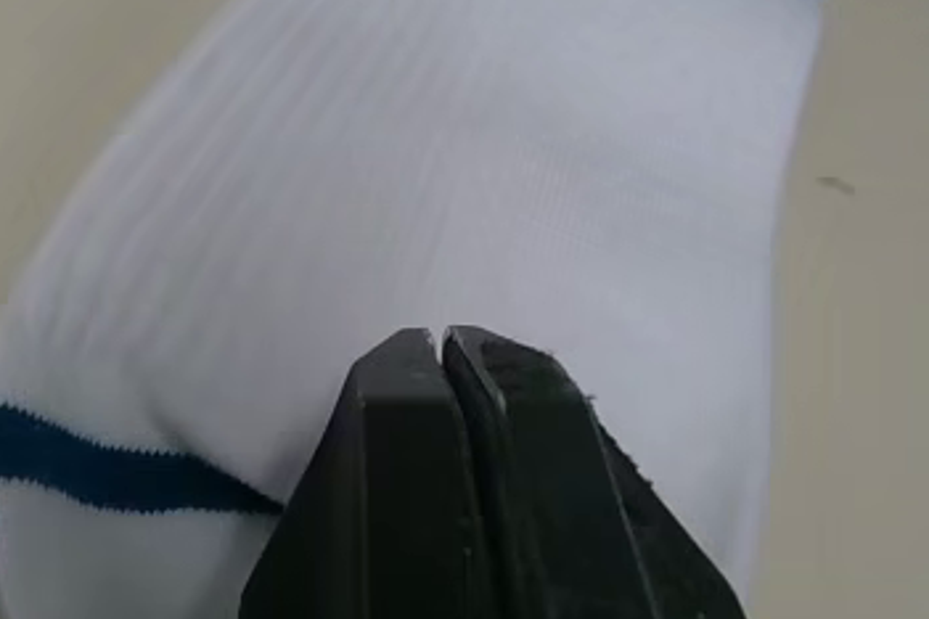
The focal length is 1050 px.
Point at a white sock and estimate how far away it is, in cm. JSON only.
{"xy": [496, 91], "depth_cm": 12.9}
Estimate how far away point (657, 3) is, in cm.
14.4
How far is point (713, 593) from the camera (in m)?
0.064
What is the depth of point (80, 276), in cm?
10.2
